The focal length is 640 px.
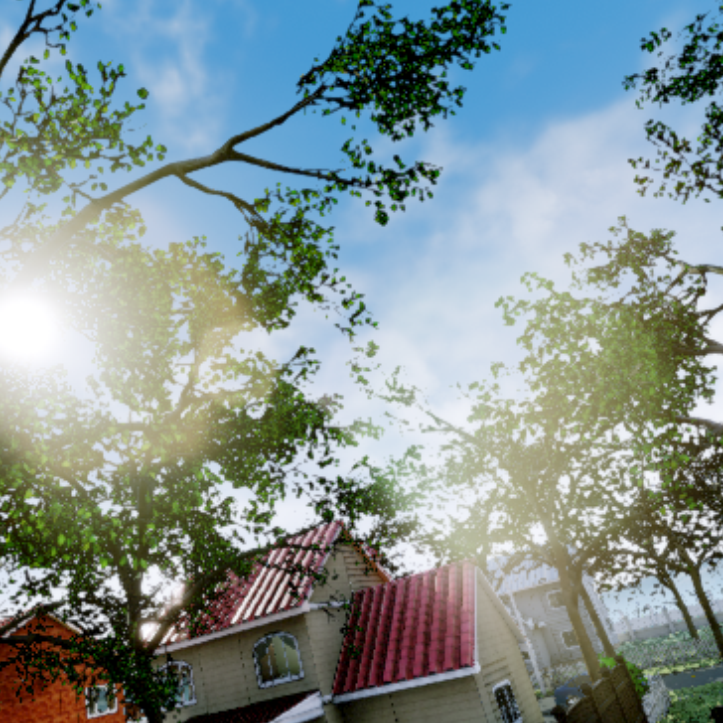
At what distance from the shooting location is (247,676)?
74.3 ft

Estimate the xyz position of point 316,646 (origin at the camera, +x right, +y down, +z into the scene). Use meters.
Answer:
(-1.69, 10.10, 22.16)

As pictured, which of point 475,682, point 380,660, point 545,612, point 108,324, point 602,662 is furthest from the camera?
point 545,612

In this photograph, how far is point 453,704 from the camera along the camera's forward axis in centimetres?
2039

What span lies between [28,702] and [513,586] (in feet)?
127

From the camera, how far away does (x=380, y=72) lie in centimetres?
1939

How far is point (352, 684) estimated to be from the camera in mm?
21651

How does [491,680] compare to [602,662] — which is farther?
[602,662]

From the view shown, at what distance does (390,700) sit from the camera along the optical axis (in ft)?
69.8

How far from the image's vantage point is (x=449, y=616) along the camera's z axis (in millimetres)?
22140

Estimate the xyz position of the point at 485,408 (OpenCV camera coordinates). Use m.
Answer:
(1.94, 0.78, 10.56)

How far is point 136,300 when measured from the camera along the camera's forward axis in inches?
722

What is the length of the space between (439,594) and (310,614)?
4.74 meters

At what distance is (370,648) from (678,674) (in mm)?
21967

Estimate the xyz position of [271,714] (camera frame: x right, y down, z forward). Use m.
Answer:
(-2.92, 11.08, 19.48)

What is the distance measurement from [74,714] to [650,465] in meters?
31.9

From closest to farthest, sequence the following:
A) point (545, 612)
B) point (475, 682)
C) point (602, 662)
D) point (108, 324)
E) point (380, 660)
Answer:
point (108, 324) → point (475, 682) → point (380, 660) → point (602, 662) → point (545, 612)

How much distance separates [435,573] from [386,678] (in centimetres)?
473

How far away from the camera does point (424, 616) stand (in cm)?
2275

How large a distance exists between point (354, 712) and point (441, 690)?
11.0 ft

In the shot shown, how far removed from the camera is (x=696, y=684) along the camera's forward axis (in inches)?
1228

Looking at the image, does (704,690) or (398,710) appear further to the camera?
(704,690)

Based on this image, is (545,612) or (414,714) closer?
(414,714)
